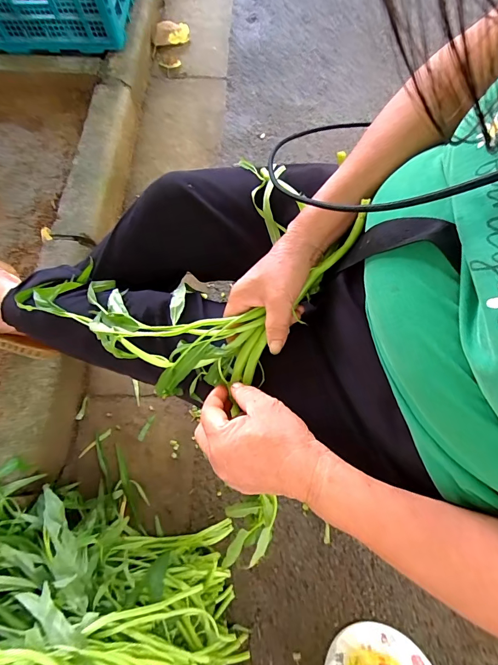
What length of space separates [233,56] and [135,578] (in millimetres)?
1499

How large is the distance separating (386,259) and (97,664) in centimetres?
58.1

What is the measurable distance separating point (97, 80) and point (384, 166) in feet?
3.397

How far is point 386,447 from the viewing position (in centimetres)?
31.1

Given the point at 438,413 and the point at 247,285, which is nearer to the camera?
the point at 438,413

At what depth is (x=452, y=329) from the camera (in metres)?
0.237

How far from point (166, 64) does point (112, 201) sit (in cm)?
63.5

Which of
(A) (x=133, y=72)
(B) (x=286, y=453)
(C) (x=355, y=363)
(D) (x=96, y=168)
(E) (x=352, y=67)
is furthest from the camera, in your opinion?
(E) (x=352, y=67)

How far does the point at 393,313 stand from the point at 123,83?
1097 millimetres

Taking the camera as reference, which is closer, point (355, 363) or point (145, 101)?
point (355, 363)

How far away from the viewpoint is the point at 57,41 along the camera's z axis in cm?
99.4

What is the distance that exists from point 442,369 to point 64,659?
554 millimetres

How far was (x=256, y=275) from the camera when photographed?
34.2cm

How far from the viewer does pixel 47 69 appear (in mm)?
976

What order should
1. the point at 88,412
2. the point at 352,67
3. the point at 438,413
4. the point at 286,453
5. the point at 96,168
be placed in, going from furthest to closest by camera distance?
the point at 352,67 → the point at 96,168 → the point at 88,412 → the point at 286,453 → the point at 438,413

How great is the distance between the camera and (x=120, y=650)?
1.672ft

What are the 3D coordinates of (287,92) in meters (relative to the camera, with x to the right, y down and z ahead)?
(0.130, -0.802, 1.115)

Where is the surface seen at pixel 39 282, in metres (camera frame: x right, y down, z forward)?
(-0.330, -0.084, 0.576)

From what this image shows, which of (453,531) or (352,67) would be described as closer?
(453,531)

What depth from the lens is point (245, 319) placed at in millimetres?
357

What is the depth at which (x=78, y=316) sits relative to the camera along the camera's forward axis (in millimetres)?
508

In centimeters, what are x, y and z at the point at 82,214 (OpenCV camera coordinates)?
(-38.7, -28.3, 83.3)

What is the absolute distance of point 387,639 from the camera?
2.163 ft
